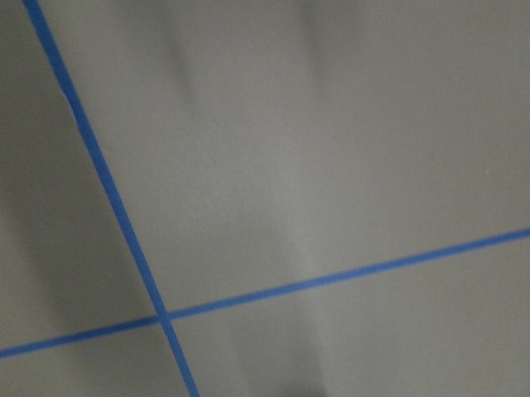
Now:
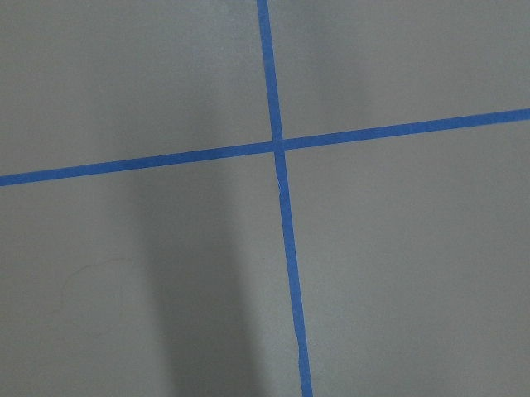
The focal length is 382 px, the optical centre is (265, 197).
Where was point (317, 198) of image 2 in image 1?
out of view
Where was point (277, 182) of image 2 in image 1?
out of view
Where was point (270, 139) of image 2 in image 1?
out of view
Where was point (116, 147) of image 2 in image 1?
out of view
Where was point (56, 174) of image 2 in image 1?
out of view
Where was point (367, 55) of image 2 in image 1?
out of view
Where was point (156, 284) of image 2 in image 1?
out of view
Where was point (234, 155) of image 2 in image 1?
out of view
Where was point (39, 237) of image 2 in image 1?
out of view
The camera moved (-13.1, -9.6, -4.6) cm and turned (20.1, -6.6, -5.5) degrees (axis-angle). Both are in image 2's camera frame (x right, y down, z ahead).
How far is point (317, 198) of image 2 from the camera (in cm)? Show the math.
Same point in image 1: out of view, so can't triangulate
Depth ≈ 36.6 cm
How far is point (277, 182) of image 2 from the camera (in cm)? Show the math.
Same point in image 1: out of view, so can't triangulate
Depth ≈ 36.7 cm
